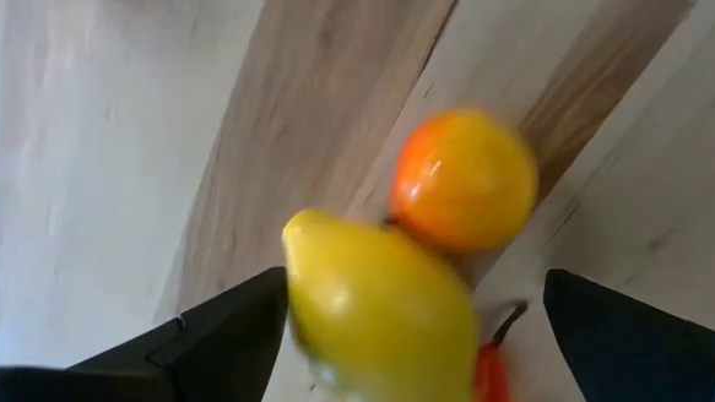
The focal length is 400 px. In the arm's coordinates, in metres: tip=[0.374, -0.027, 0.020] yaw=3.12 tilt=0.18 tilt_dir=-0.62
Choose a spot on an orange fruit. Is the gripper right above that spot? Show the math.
Orange fruit: at (462, 180)
Going straight down, the gripper lands at: (417, 293)
Gap right in the image: about 0.009 m
Gap up in the image: about 0.033 m
Image right, in the arm's axes = (cos(yaw), sin(yaw)) = (cos(3.12), sin(3.12)) = (-1.000, 0.022)
Image up, in the arm's axes = (-sin(yaw), cos(yaw)) = (-0.022, -1.000)
Move = gap right * image right + gap up * image up = 0.009 * (-1.000, 0.022) + 0.033 * (-0.022, -1.000) = (-0.010, -0.033) m
Target = tip + move = (0.374, -0.027) + (-0.010, -0.033) = (0.364, -0.060) m
Distance to move = sqrt((-0.010)^2 + (-0.033)^2) = 0.034 m
Lined up (within 0.02 m)? 0.034 >= 0.02, so no
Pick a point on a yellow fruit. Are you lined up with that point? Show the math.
Yellow fruit: at (378, 320)
Going straight down, the gripper lands at: (417, 293)
Gap right in the image: about -0.007 m
Gap up in the image: about 0.004 m
Image right, in the arm's axes = (cos(yaw), sin(yaw)) = (cos(3.12), sin(3.12)) = (-1.000, 0.022)
Image up, in the arm's axes = (-sin(yaw), cos(yaw)) = (-0.022, -1.000)
Move = gap right * image right + gap up * image up = -0.007 * (-1.000, 0.022) + 0.004 * (-0.022, -1.000) = (0.007, -0.004) m
Target = tip + move = (0.374, -0.027) + (0.007, -0.004) = (0.381, -0.031) m
Distance to move = sqrt(0.007^2 + (-0.004)^2) = 0.008 m
Lined up (within 0.02 m)? 0.008 < 0.02, so yes
